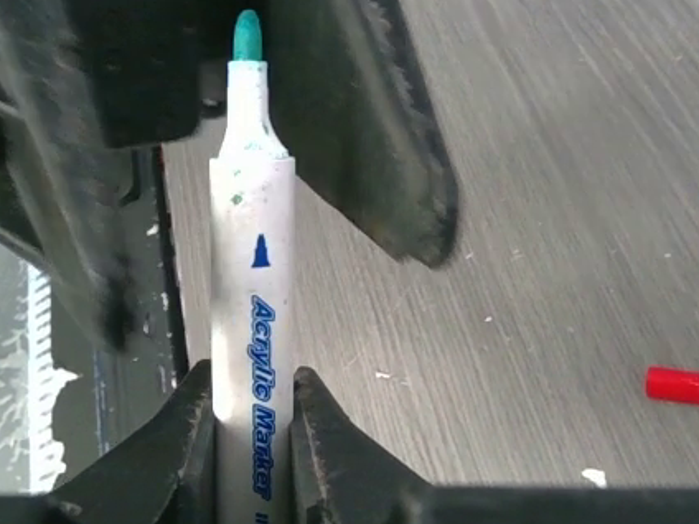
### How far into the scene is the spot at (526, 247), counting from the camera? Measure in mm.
343 millimeters from the camera.

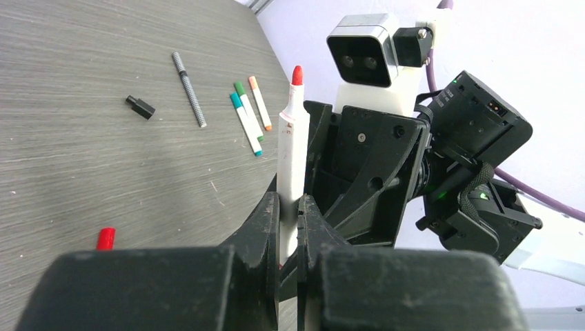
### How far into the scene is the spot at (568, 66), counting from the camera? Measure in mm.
509 millimeters from the camera.

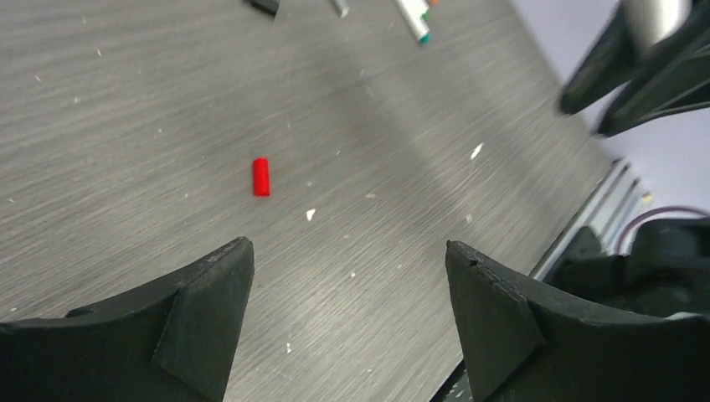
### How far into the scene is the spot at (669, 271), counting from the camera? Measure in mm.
319 millimeters from the camera.

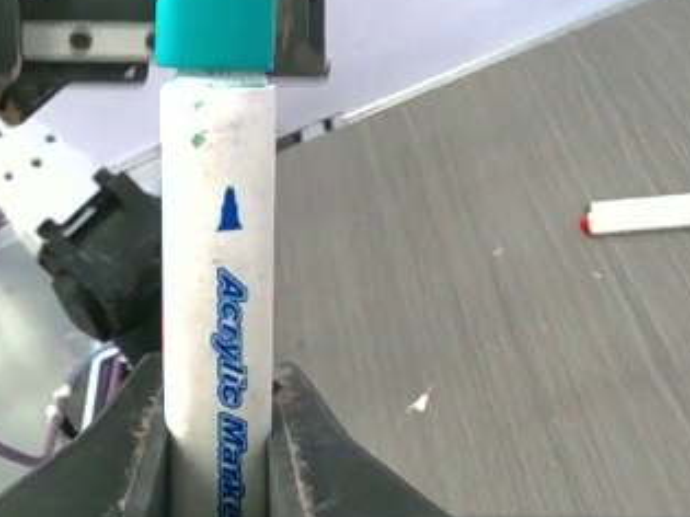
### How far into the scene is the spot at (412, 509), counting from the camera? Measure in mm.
87 millimeters from the camera.

